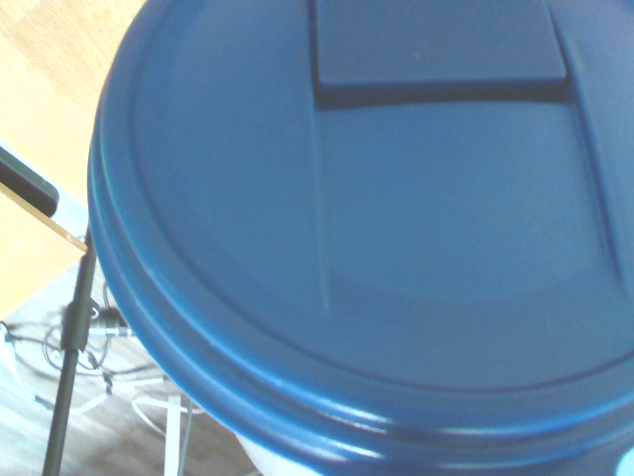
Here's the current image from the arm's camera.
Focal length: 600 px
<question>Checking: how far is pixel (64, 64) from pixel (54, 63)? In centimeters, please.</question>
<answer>approx. 0.5cm</answer>
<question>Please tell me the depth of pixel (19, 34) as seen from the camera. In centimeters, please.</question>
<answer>approx. 33.9cm</answer>
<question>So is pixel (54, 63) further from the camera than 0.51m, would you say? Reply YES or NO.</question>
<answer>NO</answer>
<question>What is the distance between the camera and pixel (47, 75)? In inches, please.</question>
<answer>approx. 14.1in</answer>
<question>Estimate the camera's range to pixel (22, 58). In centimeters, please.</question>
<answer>approx. 34.8cm</answer>
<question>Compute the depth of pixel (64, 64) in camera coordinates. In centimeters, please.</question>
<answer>approx. 35.5cm</answer>
